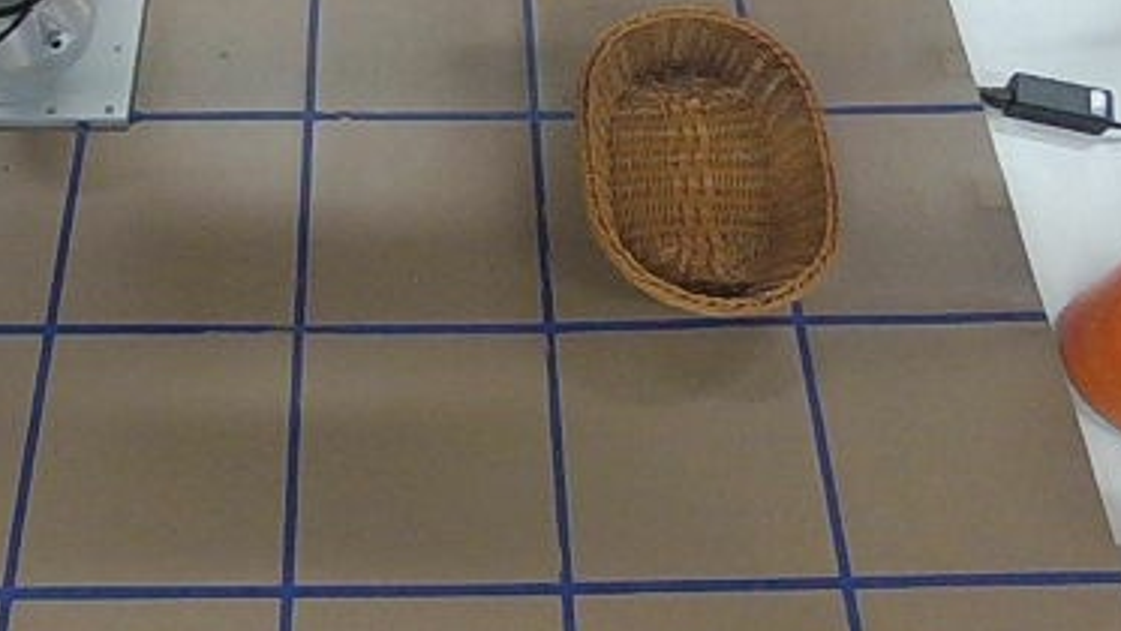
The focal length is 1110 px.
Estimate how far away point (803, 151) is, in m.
1.093
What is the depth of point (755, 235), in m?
1.094
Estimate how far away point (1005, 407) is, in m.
1.020
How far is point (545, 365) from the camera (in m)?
1.047
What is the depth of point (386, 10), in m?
1.258
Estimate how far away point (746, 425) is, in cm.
101.5
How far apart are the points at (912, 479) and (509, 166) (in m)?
0.472
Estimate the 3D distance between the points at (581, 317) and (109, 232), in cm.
47.7
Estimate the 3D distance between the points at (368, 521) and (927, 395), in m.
0.527
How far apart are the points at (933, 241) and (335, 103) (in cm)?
62.3
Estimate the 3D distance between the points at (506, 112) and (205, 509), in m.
0.503
